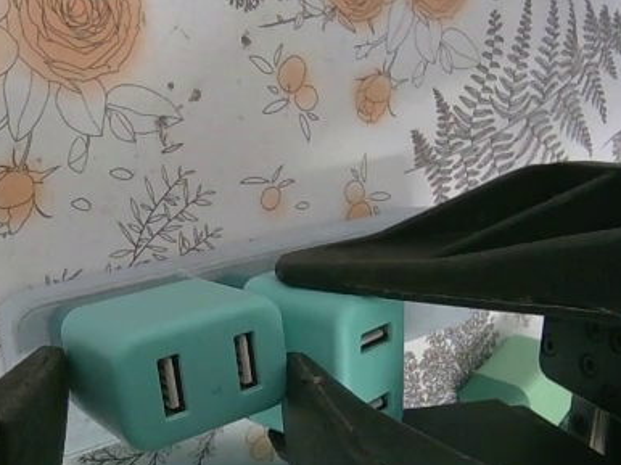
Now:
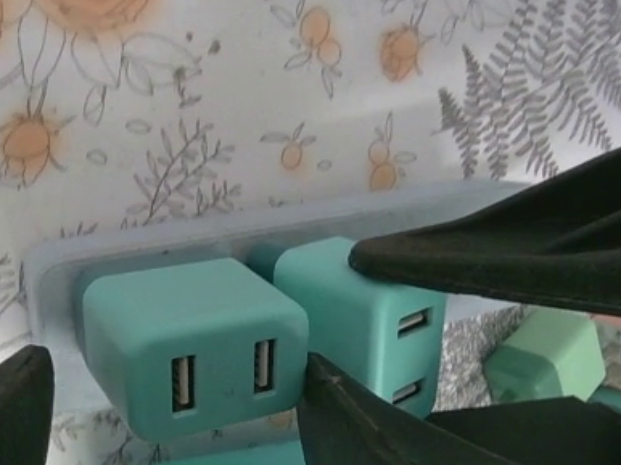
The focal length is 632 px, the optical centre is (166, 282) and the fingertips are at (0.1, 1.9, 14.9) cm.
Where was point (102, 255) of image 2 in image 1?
[82, 294]
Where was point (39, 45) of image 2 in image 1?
[24, 98]
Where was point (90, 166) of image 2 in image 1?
[75, 213]
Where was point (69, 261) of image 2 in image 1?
[50, 302]
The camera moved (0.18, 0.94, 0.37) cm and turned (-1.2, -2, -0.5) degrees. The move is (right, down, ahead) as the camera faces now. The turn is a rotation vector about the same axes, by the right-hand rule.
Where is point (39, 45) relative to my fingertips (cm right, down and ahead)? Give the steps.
Match in image 1: (24, 98)
Lens distortion: small
Corrected for the turn = (24, 98) rotated by (1.2, 2, 0.5) degrees = (48, 84)
Disparity in y = 84 − 45 = 39 px
Pixels from centre = 84 − 282 = -198 px
Depth = (focal length × move down − pixels from centre × move ahead) / disparity = (632 × 0.94 − (-198) × 0.37) / 39 = (594.08 − (-73.26)) / 39 = 667.34 / 39 = 17.1 cm
Right of the camera = (x − centre x) × depth / focal length = (39 − 166) × 17.1 / 632 = -3.4 cm
Down from the camera = (y − centre y) × depth / focal length = (45 − 282) × 17.1 / 632 = -6.4 cm
From the fingertips = (right, down, depth) − fingertips = (-3.4, -6.4, 17.1) − (0.1, 1.9, 14.9) = (-3.5, -8.3, 2.2) cm
Is that point where the fingertips would close? no
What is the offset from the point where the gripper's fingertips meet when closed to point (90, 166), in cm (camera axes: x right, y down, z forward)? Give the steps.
Match in image 1: (75, 213)
Lens distortion: small
Corrected for the turn = (75, 213) rotated by (1.2, 2, 0.5) degrees = (98, 199)
Disparity in y = 199 − 166 = 33 px
Pixels from centre = 199 − 282 = -83 px
Depth = (focal length × move down − pixels from centre × move ahead) / disparity = (632 × 0.94 − (-83) × 0.37) / 33 = (594.08 − (-30.71)) / 33 = 624.79 / 33 = 18.9 cm
Right of the camera = (x − centre x) × depth / focal length = (90 − 166) × 18.9 / 632 = -2.3 cm
Down from the camera = (y − centre y) × depth / focal length = (166 − 282) × 18.9 / 632 = -3.5 cm
From the fingertips = (right, down, depth) − fingertips = (-2.3, -3.5, 18.9) − (0.1, 1.9, 14.9) = (-2.4, -5.4, 4.0) cm
Is that point where the fingertips would close? no
